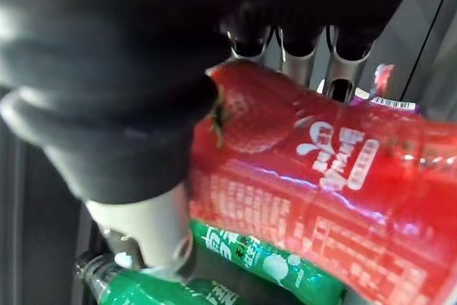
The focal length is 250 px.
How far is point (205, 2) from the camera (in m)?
0.049
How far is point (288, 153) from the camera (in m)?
0.081
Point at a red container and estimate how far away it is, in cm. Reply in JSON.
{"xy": [384, 195], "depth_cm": 7.5}
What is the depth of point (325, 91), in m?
0.141
